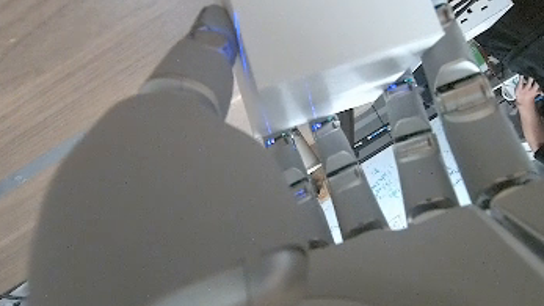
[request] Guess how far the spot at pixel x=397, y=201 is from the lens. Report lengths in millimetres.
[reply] 1906 millimetres.
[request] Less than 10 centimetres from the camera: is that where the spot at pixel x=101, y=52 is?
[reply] No.
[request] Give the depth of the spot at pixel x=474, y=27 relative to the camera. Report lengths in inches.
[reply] 17.2 inches.
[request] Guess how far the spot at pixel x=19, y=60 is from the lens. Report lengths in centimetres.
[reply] 16.2 centimetres.
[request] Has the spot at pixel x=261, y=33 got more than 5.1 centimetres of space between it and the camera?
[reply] Yes.
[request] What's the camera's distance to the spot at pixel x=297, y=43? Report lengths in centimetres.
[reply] 10.3 centimetres.
